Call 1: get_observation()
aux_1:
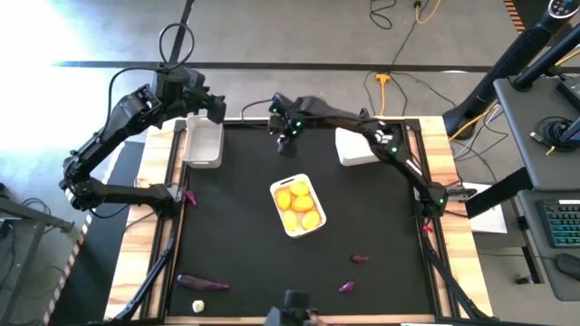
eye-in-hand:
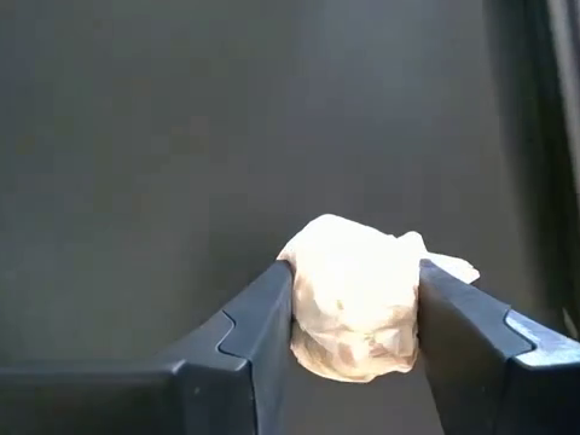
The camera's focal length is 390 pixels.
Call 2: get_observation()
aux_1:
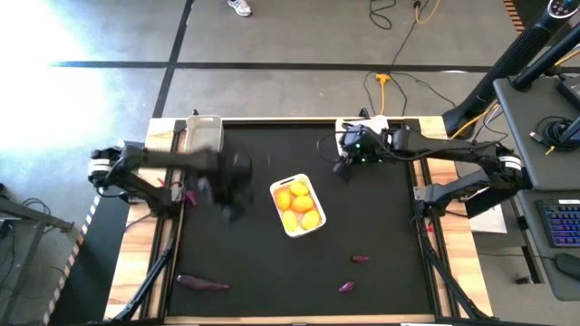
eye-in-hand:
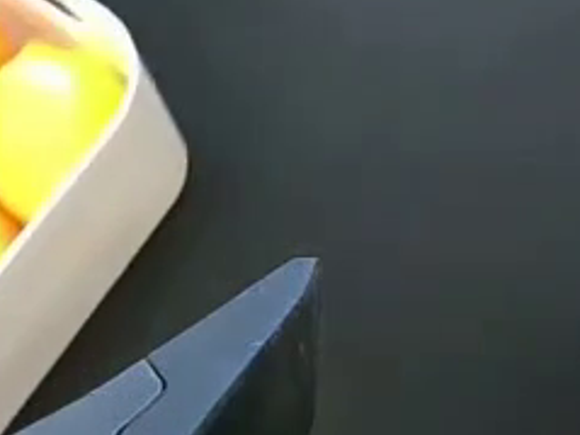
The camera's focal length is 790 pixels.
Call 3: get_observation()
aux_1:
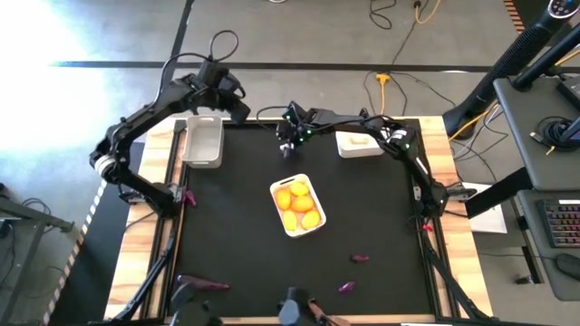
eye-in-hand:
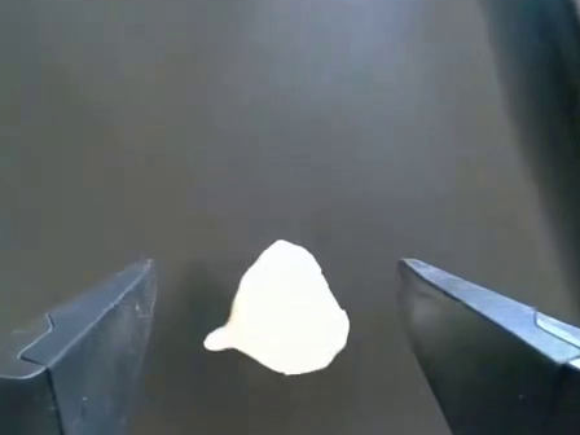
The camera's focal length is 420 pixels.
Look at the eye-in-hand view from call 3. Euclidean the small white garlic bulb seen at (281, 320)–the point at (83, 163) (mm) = 88
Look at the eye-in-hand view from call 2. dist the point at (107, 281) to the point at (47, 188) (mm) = 45
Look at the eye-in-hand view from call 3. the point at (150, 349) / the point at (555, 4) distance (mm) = 187
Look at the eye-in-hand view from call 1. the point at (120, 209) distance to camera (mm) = 189
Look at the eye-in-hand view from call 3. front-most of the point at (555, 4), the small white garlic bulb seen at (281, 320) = small white garlic bulb seen at (281, 320)
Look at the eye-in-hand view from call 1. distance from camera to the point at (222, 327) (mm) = 71
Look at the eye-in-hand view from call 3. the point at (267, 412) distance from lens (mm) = 130
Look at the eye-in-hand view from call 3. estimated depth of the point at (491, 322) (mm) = 78
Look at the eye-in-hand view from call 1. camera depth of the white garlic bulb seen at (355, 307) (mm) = 91
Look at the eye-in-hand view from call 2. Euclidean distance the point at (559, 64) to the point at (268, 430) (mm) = 245
